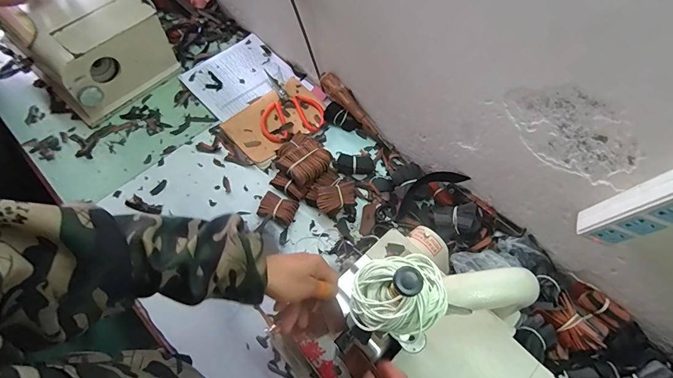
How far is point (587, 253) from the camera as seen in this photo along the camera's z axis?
21.41 inches

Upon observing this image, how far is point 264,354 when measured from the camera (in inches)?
22.77

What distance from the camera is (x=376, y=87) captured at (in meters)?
0.696

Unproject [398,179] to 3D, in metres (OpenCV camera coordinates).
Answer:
(0.119, -0.018, 0.704)

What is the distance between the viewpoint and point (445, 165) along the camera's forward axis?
0.671 m

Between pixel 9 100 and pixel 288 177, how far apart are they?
634 millimetres

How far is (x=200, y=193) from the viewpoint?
696 millimetres

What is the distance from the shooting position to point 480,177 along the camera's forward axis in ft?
2.019

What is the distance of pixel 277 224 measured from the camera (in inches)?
26.27

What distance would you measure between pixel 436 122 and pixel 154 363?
0.530m

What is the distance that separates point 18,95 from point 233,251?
0.767 metres

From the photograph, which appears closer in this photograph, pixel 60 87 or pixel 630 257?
pixel 630 257

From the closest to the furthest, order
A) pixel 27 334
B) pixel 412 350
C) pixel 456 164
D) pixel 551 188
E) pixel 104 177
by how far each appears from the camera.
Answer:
pixel 27 334 → pixel 412 350 → pixel 551 188 → pixel 456 164 → pixel 104 177

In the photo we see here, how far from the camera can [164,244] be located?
1.214 feet

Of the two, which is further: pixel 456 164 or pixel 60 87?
pixel 60 87

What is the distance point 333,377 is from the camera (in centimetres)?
44.8

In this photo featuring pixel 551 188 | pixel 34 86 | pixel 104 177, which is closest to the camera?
pixel 551 188

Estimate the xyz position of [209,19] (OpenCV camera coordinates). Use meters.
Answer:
(-0.312, -0.414, 0.895)

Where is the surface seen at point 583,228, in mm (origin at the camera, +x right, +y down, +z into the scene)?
(311, 50, 461)

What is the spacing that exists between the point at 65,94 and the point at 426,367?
87.4 centimetres

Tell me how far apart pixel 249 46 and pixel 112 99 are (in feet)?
1.047

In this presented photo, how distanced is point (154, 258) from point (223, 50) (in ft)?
2.137

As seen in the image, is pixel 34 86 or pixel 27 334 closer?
pixel 27 334
